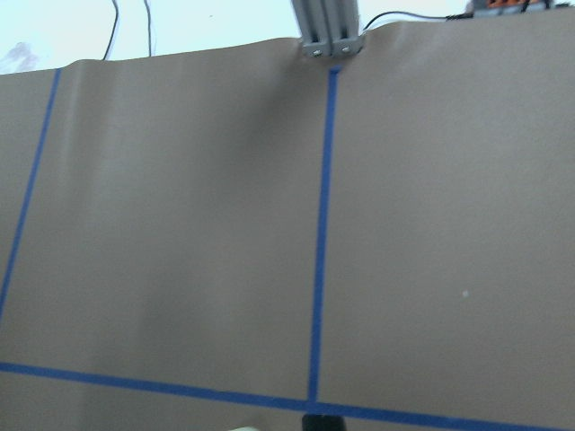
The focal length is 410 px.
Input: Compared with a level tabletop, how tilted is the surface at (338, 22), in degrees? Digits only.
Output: 89
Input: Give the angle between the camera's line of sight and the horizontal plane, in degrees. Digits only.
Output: 70
